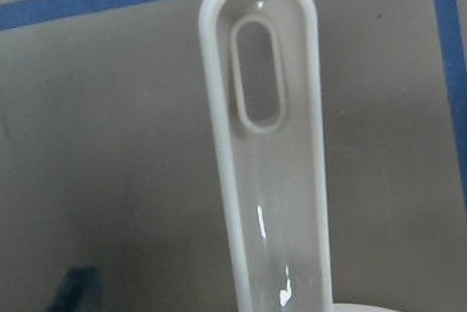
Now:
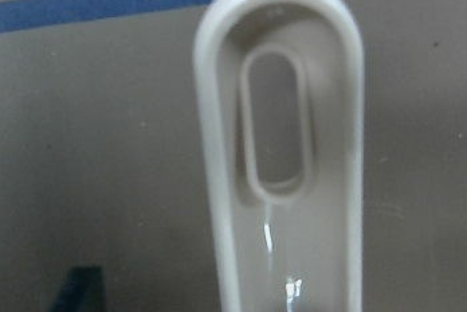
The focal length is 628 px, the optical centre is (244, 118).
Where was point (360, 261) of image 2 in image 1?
[330, 196]
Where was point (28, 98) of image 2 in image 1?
[51, 78]
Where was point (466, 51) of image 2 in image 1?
[404, 21]
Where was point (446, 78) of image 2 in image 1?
[390, 43]
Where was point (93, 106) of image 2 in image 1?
[105, 82]
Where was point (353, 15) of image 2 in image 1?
out of view
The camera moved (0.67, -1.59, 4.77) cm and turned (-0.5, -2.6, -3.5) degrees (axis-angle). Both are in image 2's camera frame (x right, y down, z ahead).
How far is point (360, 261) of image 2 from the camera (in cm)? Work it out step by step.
In image 1: (330, 196)
Lens distortion: small
Corrected for the turn = (330, 196) rotated by (0.5, 2.6, 3.5) degrees = (354, 197)
Disparity in y = 197 − 261 = -64 px
Pixels from centre = 197 − 118 = 79 px
Depth = (focal length × move down − pixels from centre × move ahead) ÷ disparity = (628 × (-1.59) − 79 × 4.77) ÷ (-64) = (-998.52 − 376.83) ÷ (-64) = -1375.35 ÷ (-64) = 21.5 cm
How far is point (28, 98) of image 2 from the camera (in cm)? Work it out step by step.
In image 1: (51, 78)
Lens distortion: small
Corrected for the turn = (51, 78) rotated by (0.5, 2.6, 3.5) degrees = (85, 62)
Disparity in x = 85 − 28 = 57 px
Pixels from centre = 85 − 244 = -159 px
Depth = (focal length × move right − pixels from centre × move ahead) ÷ disparity = (628 × 0.67 − (-159) × 4.77) ÷ 57 = (420.76 − (-758.43)) ÷ 57 = 1179.19 ÷ 57 = 20.7 cm
